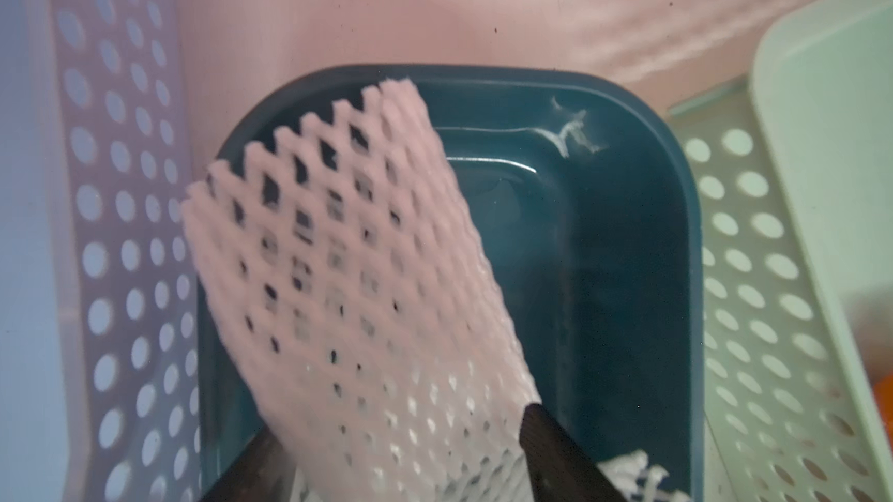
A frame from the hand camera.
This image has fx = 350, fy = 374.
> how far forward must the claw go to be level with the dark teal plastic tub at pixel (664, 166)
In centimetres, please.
5.5 cm or so.
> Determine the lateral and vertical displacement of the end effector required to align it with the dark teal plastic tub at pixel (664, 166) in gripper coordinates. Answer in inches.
Go 3.5 in to the right and 2.0 in up.
